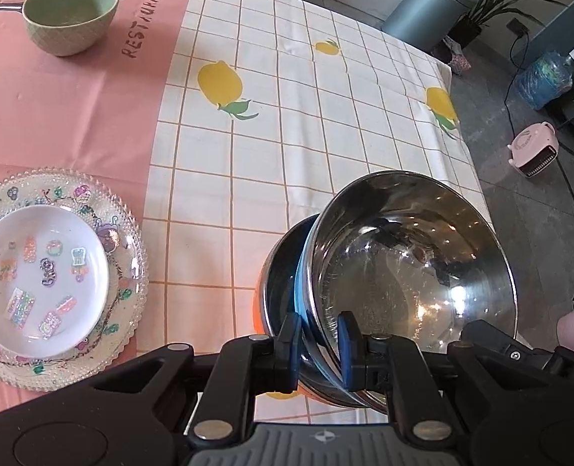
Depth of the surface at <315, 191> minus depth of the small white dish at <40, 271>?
around 13.7 centimetres
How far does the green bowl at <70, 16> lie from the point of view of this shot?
around 28.1 centimetres
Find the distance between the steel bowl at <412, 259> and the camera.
around 20.5 centimetres
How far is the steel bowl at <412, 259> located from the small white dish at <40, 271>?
around 22.6 centimetres
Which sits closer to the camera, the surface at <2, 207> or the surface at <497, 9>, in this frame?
the surface at <2, 207>
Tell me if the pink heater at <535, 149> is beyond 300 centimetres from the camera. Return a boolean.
false
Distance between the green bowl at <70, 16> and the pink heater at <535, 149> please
around 158.4 centimetres
